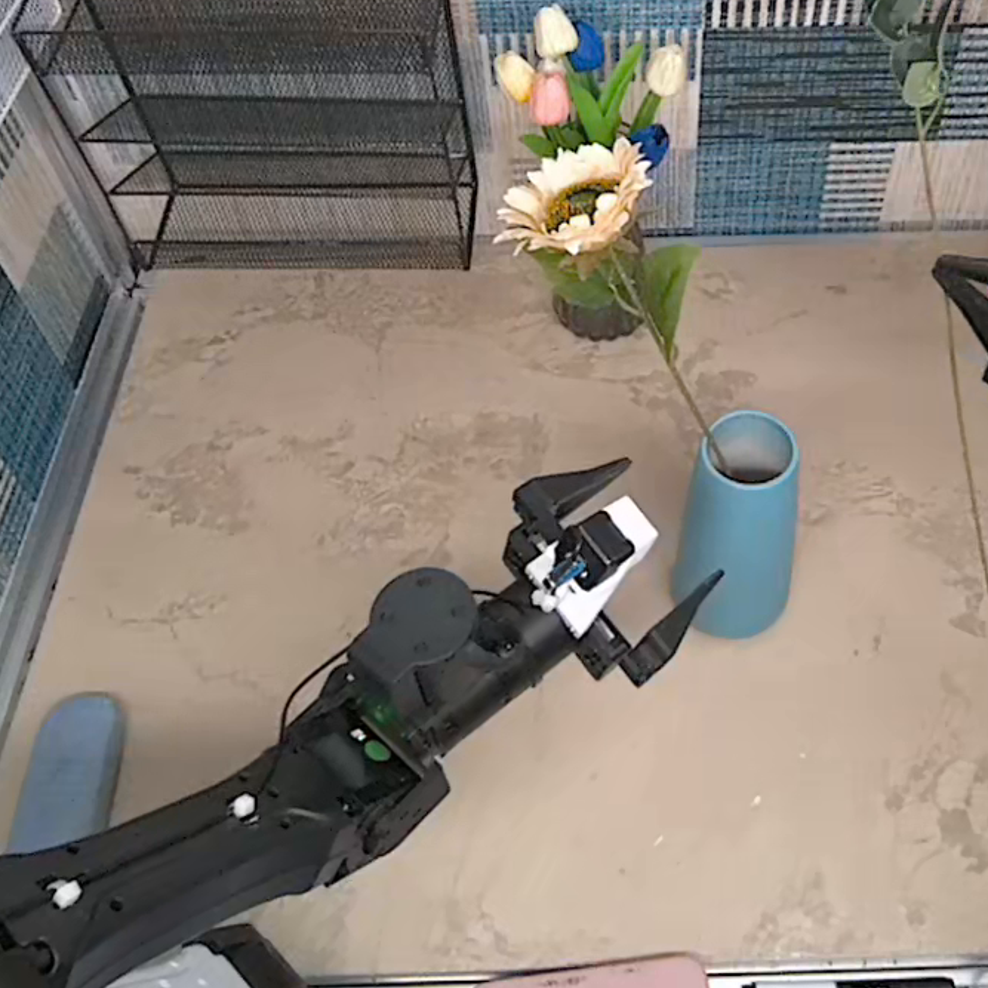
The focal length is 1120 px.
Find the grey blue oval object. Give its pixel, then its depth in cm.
(73, 772), 84.0 cm
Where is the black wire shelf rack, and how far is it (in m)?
(236, 101), 1.130 m
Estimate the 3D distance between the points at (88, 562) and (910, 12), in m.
0.827
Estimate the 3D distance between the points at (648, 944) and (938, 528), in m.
0.435
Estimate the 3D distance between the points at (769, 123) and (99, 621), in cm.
79.3
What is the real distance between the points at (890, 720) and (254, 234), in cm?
83.1
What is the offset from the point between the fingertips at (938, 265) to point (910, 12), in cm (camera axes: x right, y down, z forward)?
-3.6, -16.0, -6.4
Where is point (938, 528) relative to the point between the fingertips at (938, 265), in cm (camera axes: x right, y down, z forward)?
6.3, 22.0, 22.5
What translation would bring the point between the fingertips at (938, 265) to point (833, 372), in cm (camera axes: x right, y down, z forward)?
-0.8, 8.1, 34.9
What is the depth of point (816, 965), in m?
0.805
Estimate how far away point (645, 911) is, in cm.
81.1
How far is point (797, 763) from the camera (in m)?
0.879
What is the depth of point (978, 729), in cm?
90.0
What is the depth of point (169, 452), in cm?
106.6
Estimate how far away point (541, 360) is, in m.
1.137
